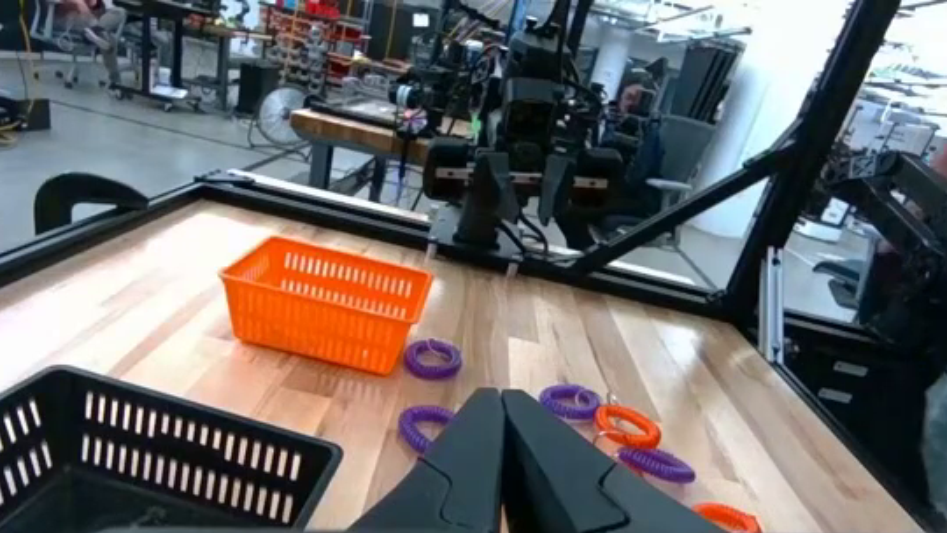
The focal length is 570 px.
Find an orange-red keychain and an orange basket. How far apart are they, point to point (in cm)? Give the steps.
Orange-red keychain: at (640, 440), depth ≈ 41.5 cm
Orange basket: at (325, 304), depth ≈ 41.8 cm
Offset in the image plane ≈ 25.2 cm
Depth offset = 41.8 - 41.5 = 0.3 cm
Straight-line distance = √(offset in the image plane² + depth offset²) = √(25.2² + 0.3²) = 25.2 cm
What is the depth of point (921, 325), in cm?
78.9
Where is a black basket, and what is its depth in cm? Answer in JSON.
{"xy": [88, 454], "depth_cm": 29.3}
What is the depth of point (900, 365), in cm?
80.9
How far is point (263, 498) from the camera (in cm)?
28.6
